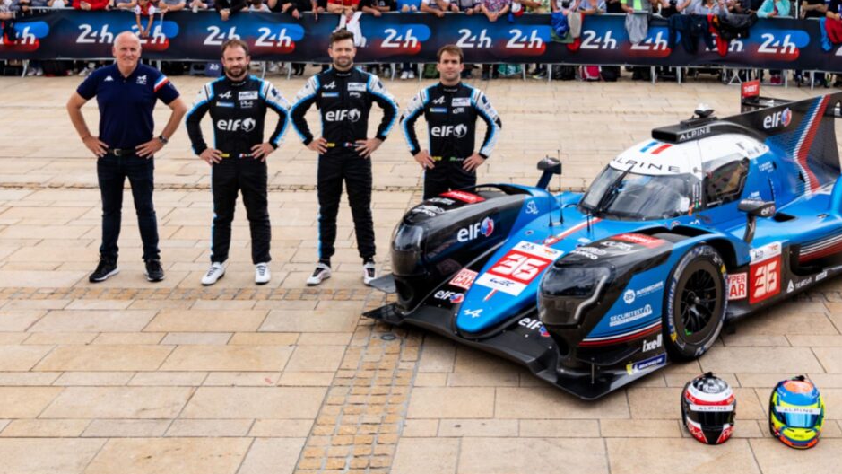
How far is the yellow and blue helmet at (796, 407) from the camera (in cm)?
666.0
